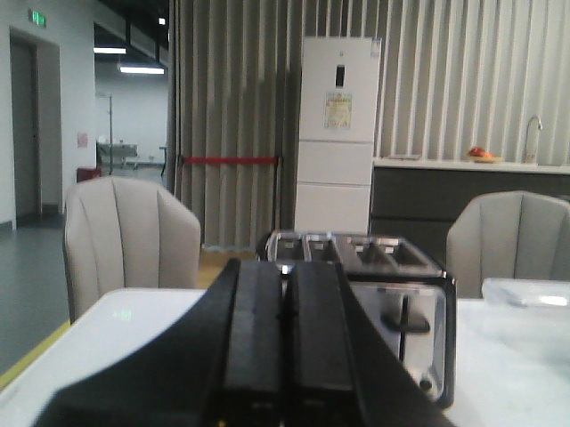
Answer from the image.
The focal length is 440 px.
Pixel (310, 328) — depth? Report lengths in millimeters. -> around 87 mm
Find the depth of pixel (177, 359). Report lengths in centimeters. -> around 7.3 cm
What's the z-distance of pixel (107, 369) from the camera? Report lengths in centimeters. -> around 7.0 cm
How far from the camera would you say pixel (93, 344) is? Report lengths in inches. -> around 26.7 in
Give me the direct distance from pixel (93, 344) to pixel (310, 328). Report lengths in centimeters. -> around 69.5 cm
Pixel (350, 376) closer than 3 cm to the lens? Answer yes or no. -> no
